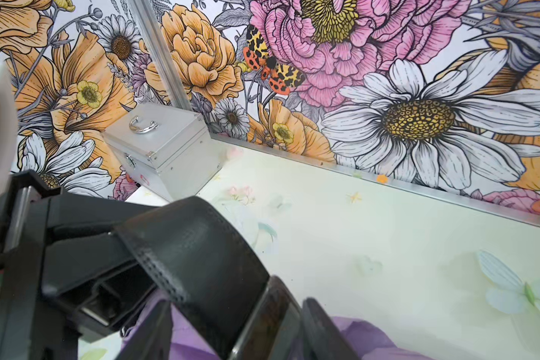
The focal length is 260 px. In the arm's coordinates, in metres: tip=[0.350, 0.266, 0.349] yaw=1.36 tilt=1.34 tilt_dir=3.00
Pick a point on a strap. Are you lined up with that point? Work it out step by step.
Strap: at (193, 253)
Going straight down, the gripper lands at: (237, 308)
Offset right in the image: about -0.015 m
Offset up in the image: about 0.016 m
Image right, in the arm's axes = (cos(yaw), sin(yaw)) = (cos(1.36), sin(1.36)) = (0.209, 0.978)
Image up, in the arm's axes = (-sin(yaw), cos(yaw)) = (-0.978, 0.209)
Move = offset right * image right + offset up * image up = -0.015 * (0.209, 0.978) + 0.016 * (-0.978, 0.209) = (-0.019, -0.011) m
Goal = tip + move = (0.350, 0.266) + (-0.019, -0.011) = (0.331, 0.255) m
Distance to move = sqrt((-0.019)^2 + (-0.011)^2) = 0.022 m
Lined up (within 0.02 m)? 0.022 >= 0.02, so no
